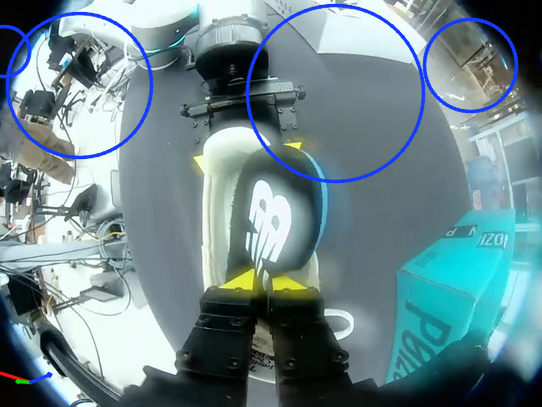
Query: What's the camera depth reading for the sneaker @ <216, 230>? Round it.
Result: 13 cm.
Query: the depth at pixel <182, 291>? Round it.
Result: 21 cm.
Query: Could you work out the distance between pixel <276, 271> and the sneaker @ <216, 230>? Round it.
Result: 6 cm.
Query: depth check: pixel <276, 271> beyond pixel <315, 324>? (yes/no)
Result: Yes.
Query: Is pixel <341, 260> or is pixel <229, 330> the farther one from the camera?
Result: Pixel <341, 260>.
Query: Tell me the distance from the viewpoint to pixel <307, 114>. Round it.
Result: 22 cm.
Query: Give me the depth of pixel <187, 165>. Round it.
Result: 22 cm.
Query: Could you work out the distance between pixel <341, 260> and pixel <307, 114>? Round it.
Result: 20 cm.
